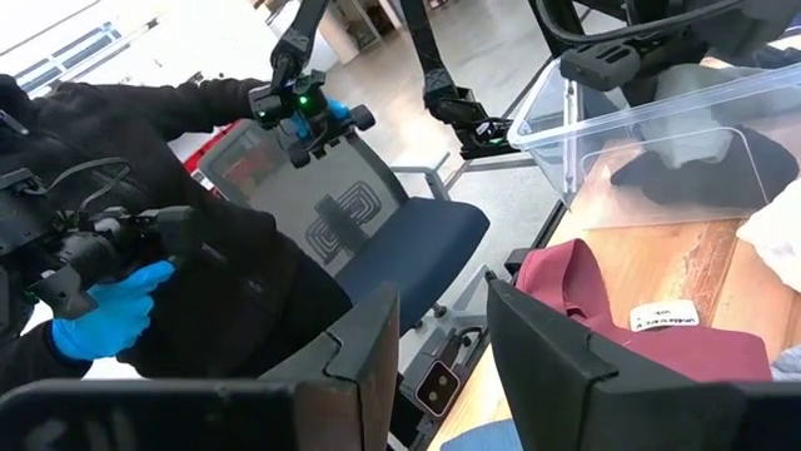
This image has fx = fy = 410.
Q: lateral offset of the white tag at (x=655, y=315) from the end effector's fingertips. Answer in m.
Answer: 0.21 m right
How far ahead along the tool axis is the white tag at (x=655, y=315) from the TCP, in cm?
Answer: 20 cm
